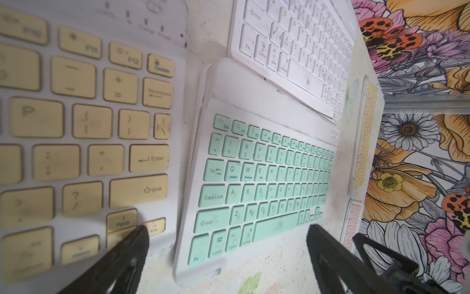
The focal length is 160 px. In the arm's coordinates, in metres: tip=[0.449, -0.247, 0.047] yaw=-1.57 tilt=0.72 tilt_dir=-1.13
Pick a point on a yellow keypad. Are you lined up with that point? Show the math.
Yellow keypad: at (84, 119)
Going straight down, the gripper lands at: (202, 209)
Error right in the image ≈ -0.058 m
Error up in the image ≈ 0.063 m
Image right, in the arm's axes = (cos(yaw), sin(yaw)) = (cos(-1.57), sin(-1.57)) = (0.001, -1.000)
Image up, in the arm's axes = (-sin(yaw), cos(yaw)) = (1.000, 0.001)
Move = error right · image right + error up · image up = -0.058 · (0.001, -1.000) + 0.063 · (1.000, 0.001) = (0.063, 0.058) m
New position = tip + move = (0.449, -0.247) + (0.063, 0.058) = (0.512, -0.189) m
Distance to move = √(0.063² + 0.058²) = 0.086 m
Lined up (within 0.02 m)? 0.086 ≥ 0.02, so no
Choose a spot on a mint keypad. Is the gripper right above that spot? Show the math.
Mint keypad: at (259, 183)
Going straight down, the gripper lands at: (202, 209)
Error right in the image ≈ 0.061 m
Error up in the image ≈ 0.001 m
Image right, in the arm's axes = (cos(yaw), sin(yaw)) = (cos(-1.57), sin(-1.57)) = (0.001, -1.000)
Image up, in the arm's axes = (-sin(yaw), cos(yaw)) = (1.000, 0.001)
Move = error right · image right + error up · image up = 0.061 · (0.001, -1.000) + 0.001 · (1.000, 0.001) = (0.001, -0.061) m
New position = tip + move = (0.449, -0.247) + (0.001, -0.061) = (0.450, -0.308) m
Distance to move = √(0.001² + (-0.061)²) = 0.061 m
Lined up (within 0.02 m)? 0.061 ≥ 0.02, so no
